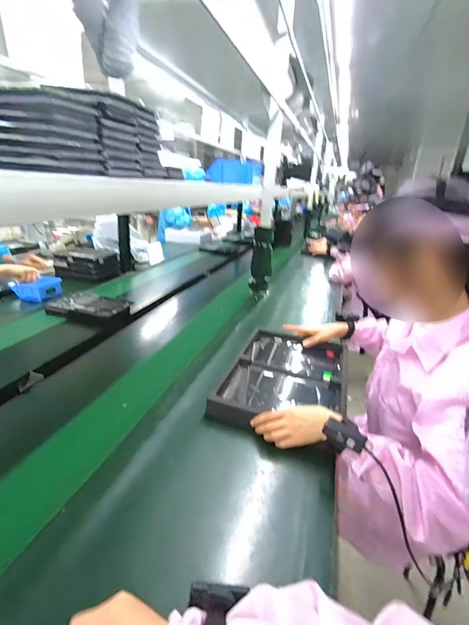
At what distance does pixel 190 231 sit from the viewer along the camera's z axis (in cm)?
254.1

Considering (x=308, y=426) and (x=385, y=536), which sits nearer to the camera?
(x=308, y=426)

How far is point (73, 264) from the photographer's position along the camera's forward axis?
1.457 metres

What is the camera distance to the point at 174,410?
2.326ft

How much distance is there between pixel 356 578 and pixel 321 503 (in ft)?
2.411

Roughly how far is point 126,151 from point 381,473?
1.078 m

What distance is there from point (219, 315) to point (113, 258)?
66.3cm

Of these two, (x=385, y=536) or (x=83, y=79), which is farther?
(x=83, y=79)

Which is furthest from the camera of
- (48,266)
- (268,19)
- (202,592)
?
(48,266)

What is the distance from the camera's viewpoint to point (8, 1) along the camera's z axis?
0.894 meters

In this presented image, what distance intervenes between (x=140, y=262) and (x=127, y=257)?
0.260 metres

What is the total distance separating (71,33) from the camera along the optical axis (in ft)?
3.242

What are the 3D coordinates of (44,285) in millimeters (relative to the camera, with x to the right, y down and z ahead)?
(-706, -99, 1243)

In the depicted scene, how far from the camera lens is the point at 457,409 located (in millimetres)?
525

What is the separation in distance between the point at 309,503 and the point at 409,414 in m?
0.250

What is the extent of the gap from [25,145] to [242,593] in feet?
3.260

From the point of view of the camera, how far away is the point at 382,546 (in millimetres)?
726

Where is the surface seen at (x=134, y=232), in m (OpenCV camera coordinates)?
(-0.527, -0.419, 1.760)

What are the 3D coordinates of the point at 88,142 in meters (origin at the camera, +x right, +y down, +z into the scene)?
(-0.391, -0.455, 0.896)

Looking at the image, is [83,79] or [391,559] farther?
[83,79]

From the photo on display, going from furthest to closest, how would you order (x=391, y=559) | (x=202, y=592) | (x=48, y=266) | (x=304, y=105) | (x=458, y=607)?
(x=304, y=105), (x=48, y=266), (x=458, y=607), (x=391, y=559), (x=202, y=592)

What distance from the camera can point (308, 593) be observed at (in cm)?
37.3

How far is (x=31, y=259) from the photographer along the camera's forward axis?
1.582 m
